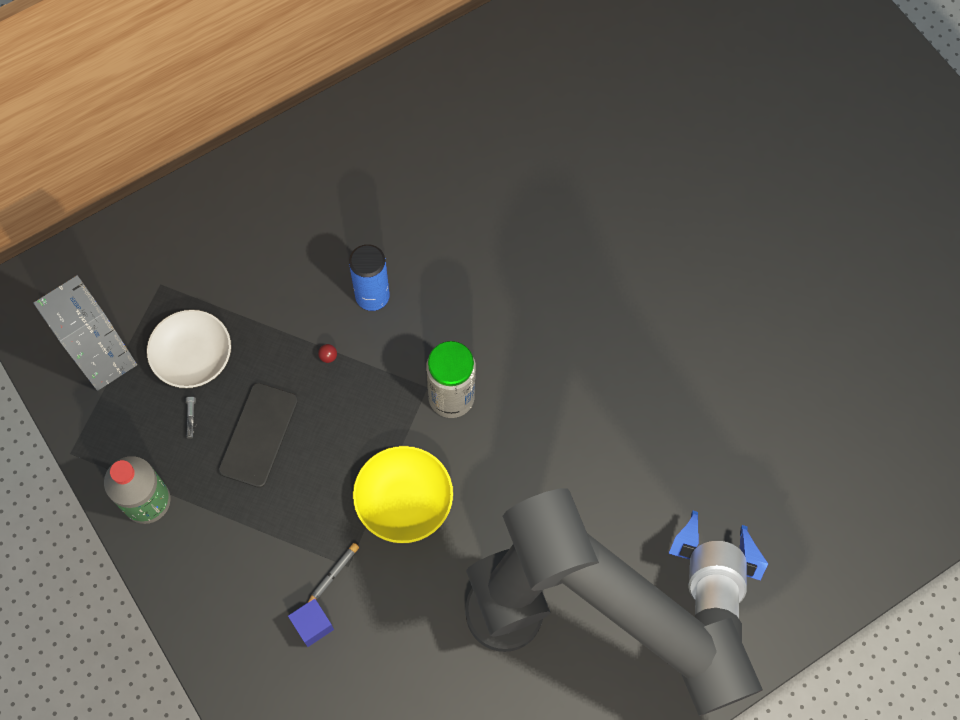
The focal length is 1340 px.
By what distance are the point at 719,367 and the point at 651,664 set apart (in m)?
0.46

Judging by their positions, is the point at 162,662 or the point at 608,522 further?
the point at 162,662

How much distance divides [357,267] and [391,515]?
14.33 inches

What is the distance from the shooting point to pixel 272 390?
200.9 cm

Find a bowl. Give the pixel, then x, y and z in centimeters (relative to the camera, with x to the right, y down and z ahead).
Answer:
[189, 348], at (-44.1, -1.7, 203.5)

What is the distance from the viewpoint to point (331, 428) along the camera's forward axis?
199.8cm

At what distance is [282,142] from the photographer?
2.17m

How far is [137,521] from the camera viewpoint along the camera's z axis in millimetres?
1933

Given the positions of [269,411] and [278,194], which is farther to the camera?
[278,194]

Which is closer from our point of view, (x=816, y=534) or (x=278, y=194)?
(x=816, y=534)

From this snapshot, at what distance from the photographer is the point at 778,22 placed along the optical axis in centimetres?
226.3

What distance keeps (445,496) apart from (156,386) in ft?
1.54

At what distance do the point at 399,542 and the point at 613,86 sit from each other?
2.777 ft

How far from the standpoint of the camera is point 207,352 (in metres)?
2.03

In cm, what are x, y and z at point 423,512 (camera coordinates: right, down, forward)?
(-8.2, 22.2, 195.1)

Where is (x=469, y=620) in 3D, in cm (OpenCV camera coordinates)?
(-1.5, 36.3, 186.8)

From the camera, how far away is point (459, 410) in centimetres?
197.4

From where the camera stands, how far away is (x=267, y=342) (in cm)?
204.4
